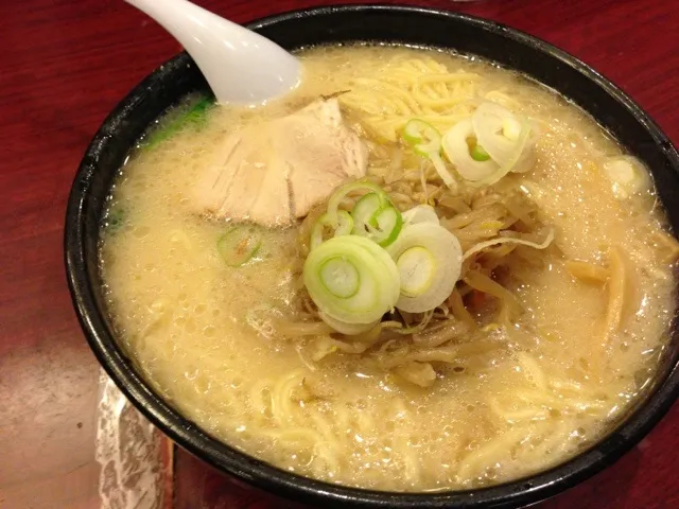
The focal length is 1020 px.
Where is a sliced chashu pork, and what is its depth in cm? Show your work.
Pixel: (281, 167)
Edge pixels: (194, 203), (355, 135)
Size in pixels = sqrt((355 - 194)^2 + (203 - 135)^2) = 175 px
Physical size ≈ 6.1 cm
Distance from the camera = focal length * physical size / size in pixels = 1020 * 6.1 / 175 = 35.6 cm
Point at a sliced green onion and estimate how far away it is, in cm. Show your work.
Pixel: (351, 280)
Edge pixels: (307, 258), (395, 301)
Size in pixels = sqrt((395 - 307)^2 + (301 - 258)^2) = 98 px
Physical size ≈ 2.8 cm
Distance from the camera = focal length * physical size / size in pixels = 1020 * 2.8 / 98 = 29.1 cm
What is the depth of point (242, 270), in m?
0.328
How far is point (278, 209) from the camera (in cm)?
34.3
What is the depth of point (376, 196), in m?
0.307
